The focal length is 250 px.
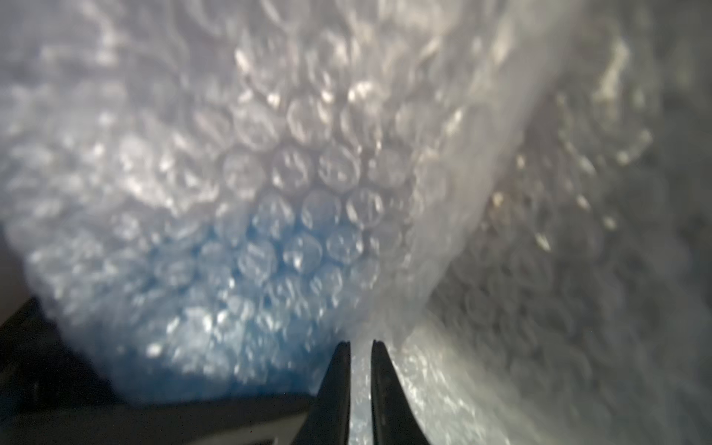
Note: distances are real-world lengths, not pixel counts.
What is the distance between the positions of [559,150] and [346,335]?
8.5 cm

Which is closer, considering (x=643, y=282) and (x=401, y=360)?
(x=643, y=282)

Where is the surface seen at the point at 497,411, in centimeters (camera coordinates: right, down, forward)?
(5.0, 6.5, 8.9)

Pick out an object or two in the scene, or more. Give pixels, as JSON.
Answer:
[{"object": "bubble wrap", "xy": [293, 169]}]

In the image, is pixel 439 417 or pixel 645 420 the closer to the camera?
pixel 645 420

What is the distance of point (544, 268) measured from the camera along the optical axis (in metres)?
0.063

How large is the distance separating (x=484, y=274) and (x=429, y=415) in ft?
0.255

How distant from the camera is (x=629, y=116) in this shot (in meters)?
0.044

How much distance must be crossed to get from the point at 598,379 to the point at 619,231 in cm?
3.8

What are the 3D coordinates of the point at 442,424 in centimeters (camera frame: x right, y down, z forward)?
(3.8, 8.7, 11.1)

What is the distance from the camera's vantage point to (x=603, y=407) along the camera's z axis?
63 millimetres

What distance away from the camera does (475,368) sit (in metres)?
0.090

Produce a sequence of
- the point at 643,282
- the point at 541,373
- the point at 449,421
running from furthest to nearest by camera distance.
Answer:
the point at 449,421 > the point at 541,373 > the point at 643,282

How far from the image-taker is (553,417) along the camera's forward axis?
0.074 metres

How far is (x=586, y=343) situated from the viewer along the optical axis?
2.41 inches

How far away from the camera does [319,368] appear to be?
0.095 meters

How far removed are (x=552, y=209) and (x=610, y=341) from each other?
1.22 inches

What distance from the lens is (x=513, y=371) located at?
0.257ft
